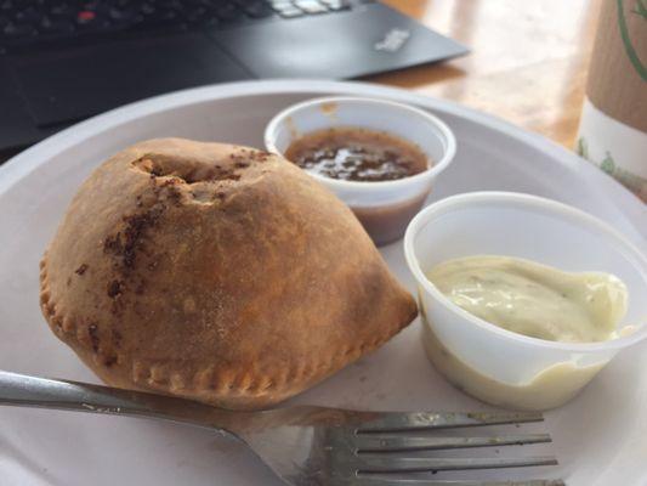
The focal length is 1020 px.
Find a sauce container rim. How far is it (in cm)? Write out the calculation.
Pixel: (368, 101)
Endpoints: (266, 125), (455, 152)
Apparent size = √((455 - 266)² + (152 - 125)²) = 191 px
Actual size ≈ 6.7 cm
Depth = focal length × actual size / apparent size = 1020 × 6.7 / 191 = 35.8 cm
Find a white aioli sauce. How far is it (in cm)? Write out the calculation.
Pixel: (531, 317)
Endpoints: (424, 320), (630, 327)
Apparent size = √((630 - 424)² + (327 - 320)²) = 206 px
Actual size ≈ 6.0 cm
Depth = focal length × actual size / apparent size = 1020 × 6.0 / 206 = 29.7 cm
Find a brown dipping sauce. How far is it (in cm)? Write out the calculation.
Pixel: (357, 154)
Endpoints: (287, 150), (427, 160)
Apparent size = √((427 - 287)² + (160 - 150)²) = 140 px
Actual size ≈ 5.0 cm
Depth = focal length × actual size / apparent size = 1020 × 5.0 / 140 = 36.4 cm
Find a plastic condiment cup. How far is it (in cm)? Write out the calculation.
Pixel: (372, 116)
Endpoints: (287, 108), (430, 188)
Apparent size = √((430 - 287)² + (188 - 108)²) = 164 px
Actual size ≈ 5.8 cm
Depth = focal length × actual size / apparent size = 1020 × 5.8 / 164 = 36.1 cm
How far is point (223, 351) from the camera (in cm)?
26.0
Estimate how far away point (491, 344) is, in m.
0.281
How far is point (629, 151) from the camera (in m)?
0.330
